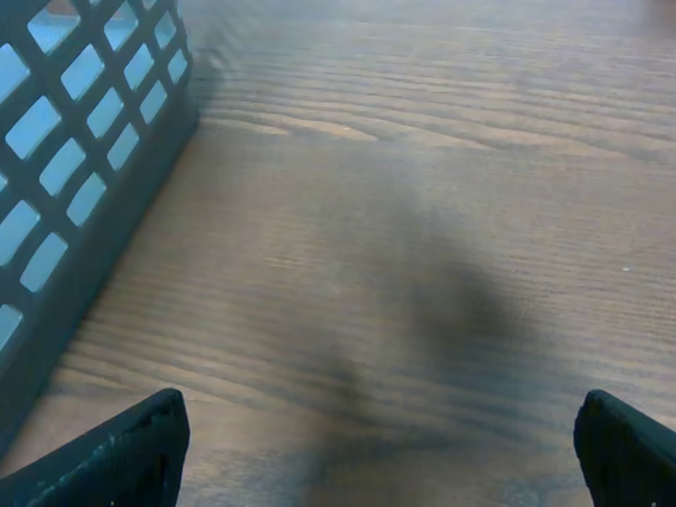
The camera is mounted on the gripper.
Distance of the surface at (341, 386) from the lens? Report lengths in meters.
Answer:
Roughly 0.21 m from the viewpoint.
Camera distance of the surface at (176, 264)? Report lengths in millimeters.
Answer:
The camera is 262 mm from the surface at (176, 264).
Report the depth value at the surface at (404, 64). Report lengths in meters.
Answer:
0.34 m from the camera.
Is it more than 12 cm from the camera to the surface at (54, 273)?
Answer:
yep
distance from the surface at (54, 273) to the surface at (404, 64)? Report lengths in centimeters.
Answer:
~26 cm
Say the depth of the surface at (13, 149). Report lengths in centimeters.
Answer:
The depth is 18 cm.
